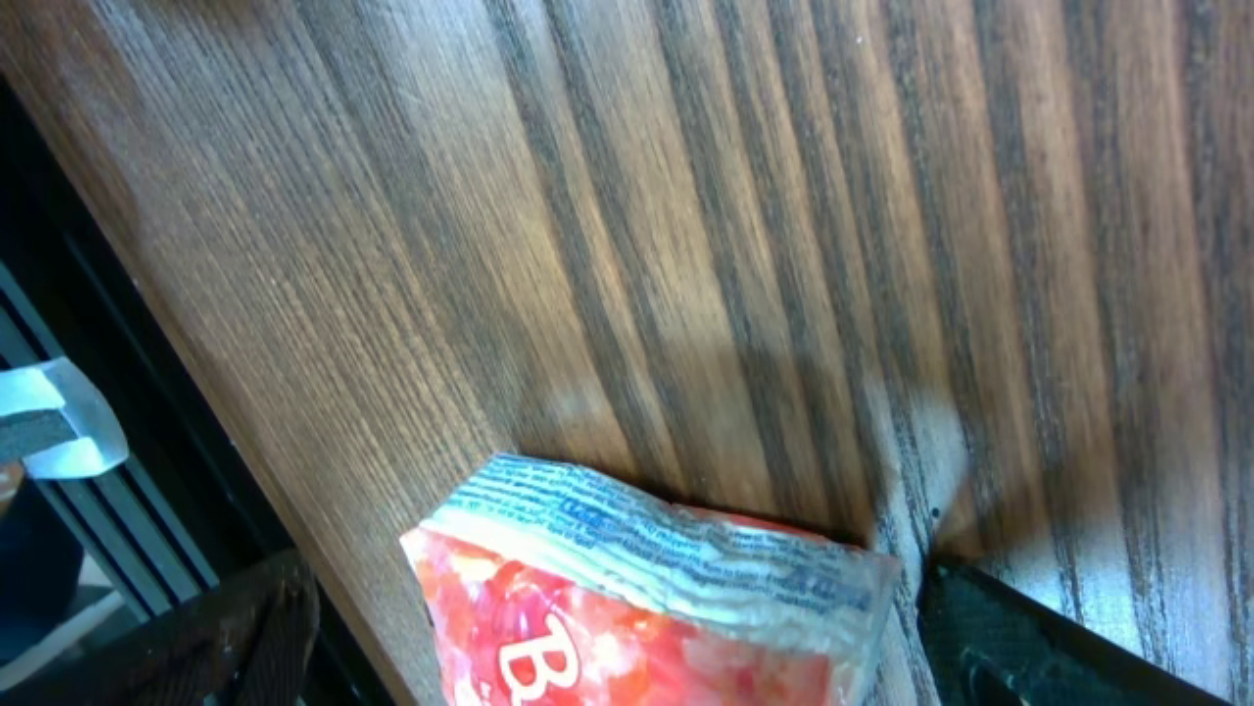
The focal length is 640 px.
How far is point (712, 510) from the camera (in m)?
0.100
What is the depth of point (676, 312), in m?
0.092
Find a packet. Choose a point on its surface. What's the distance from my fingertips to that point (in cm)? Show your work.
Where the fingertips would meet: pixel (619, 584), depth ≈ 9.5 cm
Packet: pixel (620, 599), depth ≈ 8.5 cm
Forward = object depth - fingertip depth = 8.5 - 9.5 = -1.0 cm
Right of the fingertips ≈ 0.0 cm
Down from the fingertips ≈ -0.1 cm
Straight-line distance = √(forward² + right² + down²) = √((-1.0)² + 0.0² + (-0.1)²) = 1.0 cm
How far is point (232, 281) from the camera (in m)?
0.128
